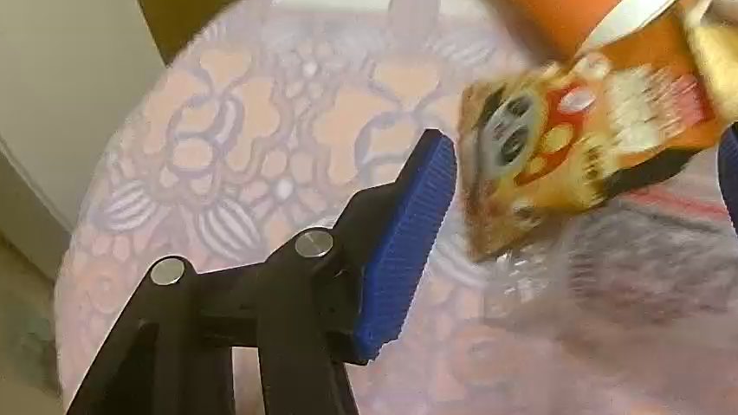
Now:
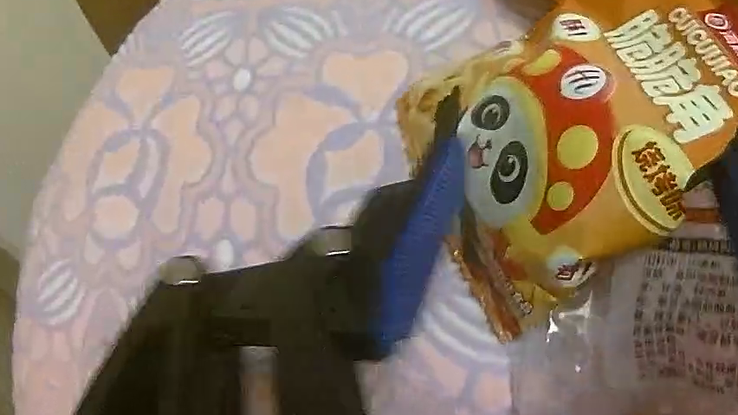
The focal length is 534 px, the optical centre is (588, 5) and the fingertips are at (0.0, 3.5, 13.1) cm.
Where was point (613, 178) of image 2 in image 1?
[571, 154]
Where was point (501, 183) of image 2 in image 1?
[506, 151]
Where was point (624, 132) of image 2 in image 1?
[587, 136]
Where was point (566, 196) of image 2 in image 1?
[539, 165]
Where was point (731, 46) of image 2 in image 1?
[689, 98]
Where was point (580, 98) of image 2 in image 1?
[572, 109]
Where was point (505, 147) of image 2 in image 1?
[517, 129]
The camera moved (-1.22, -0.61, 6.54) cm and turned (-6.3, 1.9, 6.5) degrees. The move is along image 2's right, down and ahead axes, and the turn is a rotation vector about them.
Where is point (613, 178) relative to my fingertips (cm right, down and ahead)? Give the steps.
Same point in image 1: (571, 154)
Lens distortion: small
With the camera's turn undone = (571, 154) rotated by (6.3, -1.9, -6.5) degrees = (567, 95)
Shift in y = 95 - 178 = -83 px
Pixels from centre = 95 - 5 = 90 px
Depth = (focal length * move down - pixels from centre * move ahead) / shift = (534 * (-0.61) - 90 * 6.54) / (-83) = (-325.74 - 588.6) / (-83) = -914.34 / (-83) = 11.0 cm
Right of the camera = (x - centre x) * depth / focal length = (613 - 588) * 11.0 / 534 = 0.5 cm
Down from the camera = (y - centre y) * depth / focal length = (178 - 5) * 11.0 / 534 = 3.6 cm
Offset = (right, down, depth) - fingertips = (0.5, 3.6, 11.0) - (0.0, 3.5, 13.1) = (0.5, 0.1, -2.1) cm
Is that point where the fingertips would close? yes
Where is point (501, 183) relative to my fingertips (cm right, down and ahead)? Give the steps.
Same point in image 1: (506, 151)
Lens distortion: small
With the camera's turn undone = (506, 151) rotated by (6.3, -1.9, -6.5) degrees = (504, 99)
Shift in y = 99 - 183 = -84 px
Pixels from centre = 99 - 5 = 94 px
Depth = (focal length * move down - pixels from centre * move ahead) / shift = (534 * (-0.61) - 94 * 6.54) / (-84) = (-325.74 - 614.76) / (-84) = -940.5 / (-84) = 11.2 cm
Right of the camera ≈ -1.9 cm
Down from the camera ≈ 3.9 cm
Offset = (right, down, depth) - fingertips = (-1.9, 3.9, 11.2) - (0.0, 3.5, 13.1) = (-1.9, 0.4, -1.9) cm
Is that point where the fingertips would close? yes
